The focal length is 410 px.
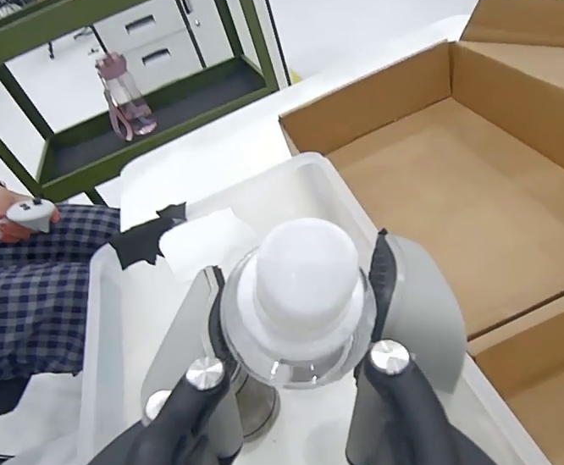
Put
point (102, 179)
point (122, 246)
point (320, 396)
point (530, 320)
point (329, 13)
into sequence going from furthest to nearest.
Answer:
1. point (329, 13)
2. point (102, 179)
3. point (122, 246)
4. point (320, 396)
5. point (530, 320)

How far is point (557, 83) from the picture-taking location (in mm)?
327

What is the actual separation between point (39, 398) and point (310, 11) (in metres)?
2.976

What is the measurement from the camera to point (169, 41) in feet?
6.247

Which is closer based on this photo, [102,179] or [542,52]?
[542,52]

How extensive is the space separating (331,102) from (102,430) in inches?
14.67

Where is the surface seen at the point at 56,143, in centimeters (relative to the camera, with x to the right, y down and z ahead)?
(-67.3, -26.2, 124.9)

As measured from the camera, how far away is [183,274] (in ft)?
1.145

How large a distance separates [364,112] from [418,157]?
3.38 inches

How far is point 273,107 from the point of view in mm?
622

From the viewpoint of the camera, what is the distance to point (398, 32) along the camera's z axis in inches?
90.47

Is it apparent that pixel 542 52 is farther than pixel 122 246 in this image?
Yes

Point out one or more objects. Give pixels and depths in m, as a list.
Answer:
- green shelf cart (121,68): 1.136 m

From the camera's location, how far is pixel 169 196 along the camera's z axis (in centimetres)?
54.1

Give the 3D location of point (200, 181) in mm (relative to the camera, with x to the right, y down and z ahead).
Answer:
(-111, -66, 543)

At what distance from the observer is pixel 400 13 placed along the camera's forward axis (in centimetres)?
252.4

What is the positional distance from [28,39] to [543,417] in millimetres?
1035

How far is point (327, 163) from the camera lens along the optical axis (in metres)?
0.304
